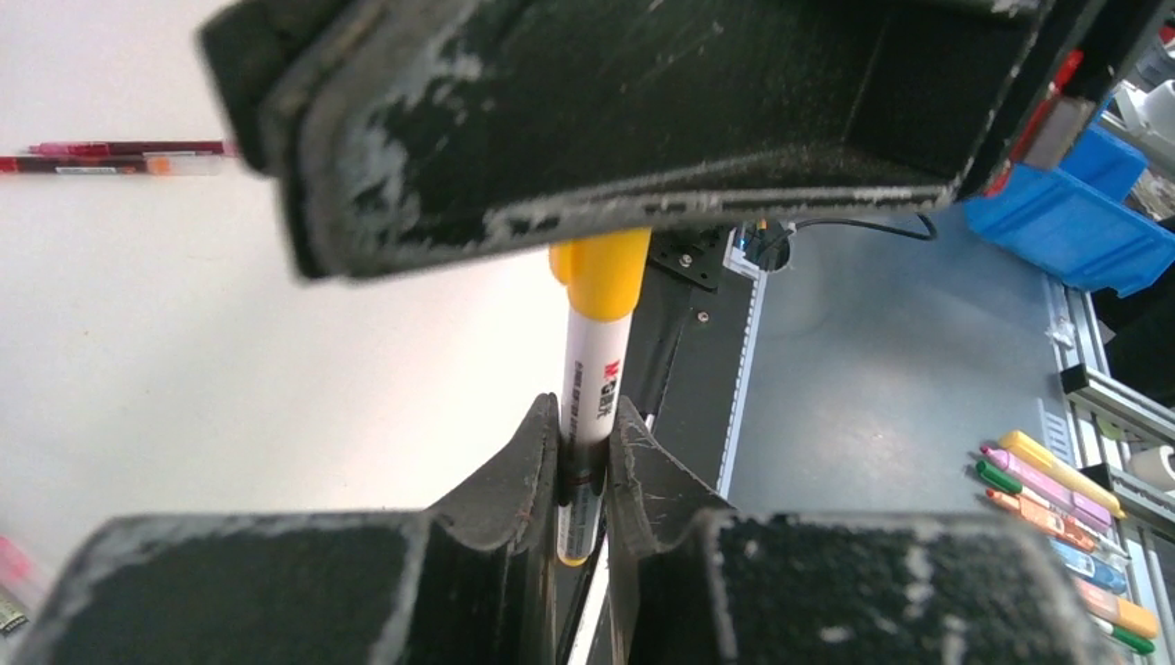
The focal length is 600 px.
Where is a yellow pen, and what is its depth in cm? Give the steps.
Position in the image: (1017, 442)
Edges: (1005, 435), (1122, 511)
Size in pixels = sqrt((1122 - 1005)^2 + (511 - 435)^2) = 140 px
Real size ≈ 12.7 cm
Distance from the camera = focal length * real size / size in pixels = 600 * 12.7 / 140 = 54.4 cm
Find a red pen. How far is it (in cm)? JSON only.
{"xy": [100, 148], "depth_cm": 38.8}
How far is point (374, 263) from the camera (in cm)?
5.8
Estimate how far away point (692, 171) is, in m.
0.08
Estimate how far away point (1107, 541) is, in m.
0.53
